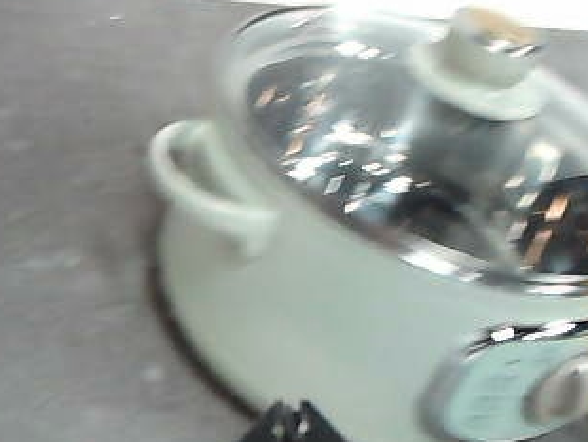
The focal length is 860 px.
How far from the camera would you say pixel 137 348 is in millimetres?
445

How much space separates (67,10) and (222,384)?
41.3 cm

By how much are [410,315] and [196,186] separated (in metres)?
0.117

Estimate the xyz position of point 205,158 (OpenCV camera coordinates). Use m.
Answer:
(-0.040, -0.028, 0.388)

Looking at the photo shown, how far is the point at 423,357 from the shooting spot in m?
0.356

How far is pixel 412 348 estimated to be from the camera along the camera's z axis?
355mm

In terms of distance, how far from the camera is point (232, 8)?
82.6 centimetres

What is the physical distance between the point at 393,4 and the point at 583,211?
0.520 metres

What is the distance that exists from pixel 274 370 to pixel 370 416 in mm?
48

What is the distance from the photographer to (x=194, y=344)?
1.391 ft

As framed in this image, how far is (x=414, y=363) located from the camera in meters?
0.359

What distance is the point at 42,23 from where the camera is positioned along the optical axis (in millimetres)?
695

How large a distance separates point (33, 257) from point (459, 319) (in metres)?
0.250

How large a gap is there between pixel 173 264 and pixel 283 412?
314 mm

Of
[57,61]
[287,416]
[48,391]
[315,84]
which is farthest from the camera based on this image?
[57,61]

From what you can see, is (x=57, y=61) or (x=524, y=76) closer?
(x=524, y=76)

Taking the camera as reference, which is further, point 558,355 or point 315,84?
point 315,84

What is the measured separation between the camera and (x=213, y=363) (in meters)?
0.417

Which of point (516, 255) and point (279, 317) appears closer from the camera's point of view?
point (279, 317)

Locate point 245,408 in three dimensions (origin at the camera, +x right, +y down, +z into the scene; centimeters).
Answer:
(-2.5, 9.6, 43.4)

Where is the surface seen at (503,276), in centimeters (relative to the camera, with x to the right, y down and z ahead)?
(8.3, 2.2, 34.1)

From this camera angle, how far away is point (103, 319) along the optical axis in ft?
1.489

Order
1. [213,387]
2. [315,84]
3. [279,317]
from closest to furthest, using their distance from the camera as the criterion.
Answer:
[279,317]
[213,387]
[315,84]
